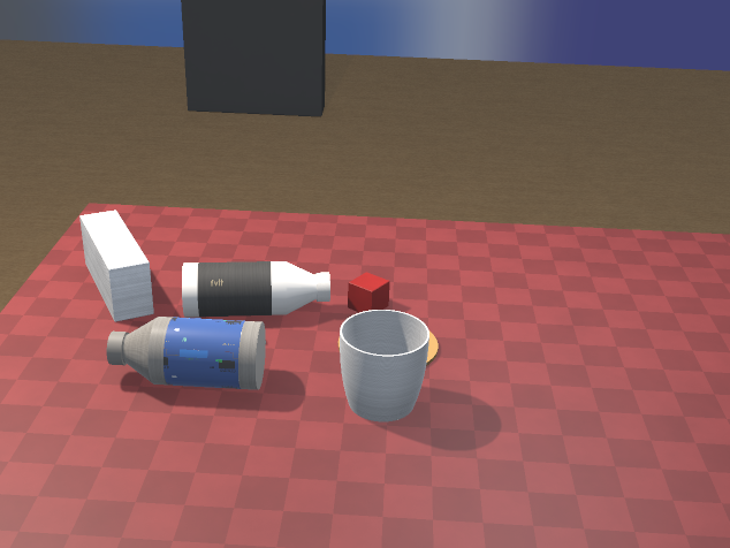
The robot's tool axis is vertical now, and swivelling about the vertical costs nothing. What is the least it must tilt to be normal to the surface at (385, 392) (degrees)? 84
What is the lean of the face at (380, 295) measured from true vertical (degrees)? 1
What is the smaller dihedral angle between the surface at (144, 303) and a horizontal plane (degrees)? 90
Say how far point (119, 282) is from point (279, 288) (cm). 15.8
